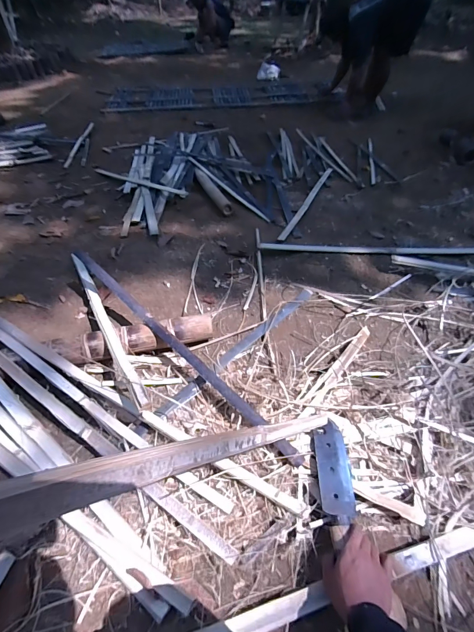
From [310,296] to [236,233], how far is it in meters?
0.54

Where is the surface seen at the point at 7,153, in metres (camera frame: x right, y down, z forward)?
(-1.510, -1.070, 2.208)

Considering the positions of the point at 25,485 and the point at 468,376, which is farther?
the point at 468,376

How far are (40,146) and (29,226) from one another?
46.35 inches

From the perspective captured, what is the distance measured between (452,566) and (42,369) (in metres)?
0.95

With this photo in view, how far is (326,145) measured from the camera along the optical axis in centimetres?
243.5

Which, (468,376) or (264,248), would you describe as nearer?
(468,376)

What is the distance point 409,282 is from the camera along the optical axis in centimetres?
120.1

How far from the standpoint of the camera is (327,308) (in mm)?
1082

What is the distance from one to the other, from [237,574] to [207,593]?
58mm

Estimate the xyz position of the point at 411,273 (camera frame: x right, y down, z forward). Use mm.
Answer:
(638, -154, 1225)

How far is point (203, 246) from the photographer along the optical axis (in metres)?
1.38

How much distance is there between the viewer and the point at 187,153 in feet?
7.06

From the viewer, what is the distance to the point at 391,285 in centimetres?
117.1

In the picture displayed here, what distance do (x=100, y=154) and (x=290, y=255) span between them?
5.882 feet

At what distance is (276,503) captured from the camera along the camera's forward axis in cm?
66.1

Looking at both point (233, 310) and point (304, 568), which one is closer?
point (304, 568)

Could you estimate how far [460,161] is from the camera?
7.597 feet

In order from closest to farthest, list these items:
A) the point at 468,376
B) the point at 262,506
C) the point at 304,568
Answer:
the point at 304,568 < the point at 262,506 < the point at 468,376

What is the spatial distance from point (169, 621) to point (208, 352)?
573 millimetres

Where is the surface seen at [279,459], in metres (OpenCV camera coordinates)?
(0.091, 0.310, 0.726)

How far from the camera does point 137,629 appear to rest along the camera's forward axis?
54.4cm

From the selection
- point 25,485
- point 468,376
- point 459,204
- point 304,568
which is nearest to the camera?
point 25,485
